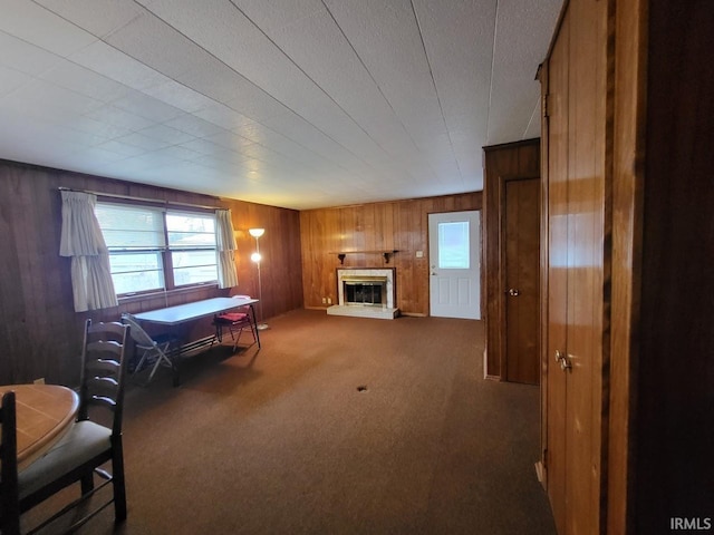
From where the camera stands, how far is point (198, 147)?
2596 millimetres

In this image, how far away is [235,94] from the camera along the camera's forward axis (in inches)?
69.4

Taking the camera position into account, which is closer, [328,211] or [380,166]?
[380,166]

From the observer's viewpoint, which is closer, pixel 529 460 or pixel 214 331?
pixel 529 460

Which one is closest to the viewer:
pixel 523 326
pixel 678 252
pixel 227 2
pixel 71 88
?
pixel 678 252

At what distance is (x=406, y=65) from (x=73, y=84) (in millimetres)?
1784

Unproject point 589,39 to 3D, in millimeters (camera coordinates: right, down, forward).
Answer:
(685, -672, 878)

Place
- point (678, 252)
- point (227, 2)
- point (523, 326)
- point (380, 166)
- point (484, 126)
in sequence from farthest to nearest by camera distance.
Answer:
point (380, 166) → point (523, 326) → point (484, 126) → point (227, 2) → point (678, 252)

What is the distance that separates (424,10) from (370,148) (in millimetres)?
1622

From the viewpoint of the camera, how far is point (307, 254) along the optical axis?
6930mm

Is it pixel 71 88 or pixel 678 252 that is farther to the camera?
pixel 71 88

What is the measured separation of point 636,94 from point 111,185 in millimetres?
4584

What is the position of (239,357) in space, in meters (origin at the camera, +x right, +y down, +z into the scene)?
(-1.55, 1.18, 3.92)

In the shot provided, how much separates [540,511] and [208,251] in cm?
488

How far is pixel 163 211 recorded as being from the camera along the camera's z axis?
4062 millimetres

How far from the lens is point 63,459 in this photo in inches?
54.6

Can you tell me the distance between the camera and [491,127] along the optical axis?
2.40m

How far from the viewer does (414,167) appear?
3.58m

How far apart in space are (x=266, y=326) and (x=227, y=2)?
4.87 m

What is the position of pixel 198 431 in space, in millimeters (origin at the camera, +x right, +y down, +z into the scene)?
(-1237, 1281, 2320)

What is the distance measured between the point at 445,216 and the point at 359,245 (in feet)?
6.09

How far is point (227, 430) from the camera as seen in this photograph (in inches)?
91.4

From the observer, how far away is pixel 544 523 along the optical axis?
4.82ft
